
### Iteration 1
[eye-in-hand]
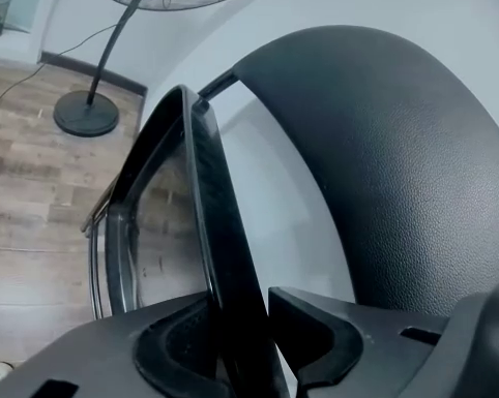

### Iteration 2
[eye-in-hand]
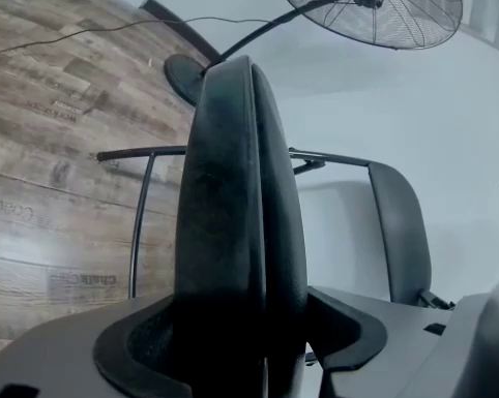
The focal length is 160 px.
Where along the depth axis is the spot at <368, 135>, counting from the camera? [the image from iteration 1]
Roughly 112 mm
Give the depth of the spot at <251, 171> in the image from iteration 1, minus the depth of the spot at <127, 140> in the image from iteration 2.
-181 mm
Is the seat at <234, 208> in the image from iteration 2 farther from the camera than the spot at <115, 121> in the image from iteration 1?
No
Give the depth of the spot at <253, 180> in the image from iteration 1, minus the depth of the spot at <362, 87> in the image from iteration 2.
-314 mm
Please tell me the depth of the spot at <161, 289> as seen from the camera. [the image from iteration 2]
Roughly 420 mm
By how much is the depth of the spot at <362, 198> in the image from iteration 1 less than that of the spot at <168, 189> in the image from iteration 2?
434 mm
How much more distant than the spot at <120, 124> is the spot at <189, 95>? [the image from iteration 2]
Roughly 274 mm
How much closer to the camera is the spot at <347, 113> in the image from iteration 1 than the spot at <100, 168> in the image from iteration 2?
232 mm
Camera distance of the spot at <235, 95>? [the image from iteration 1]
Roughly 304 mm
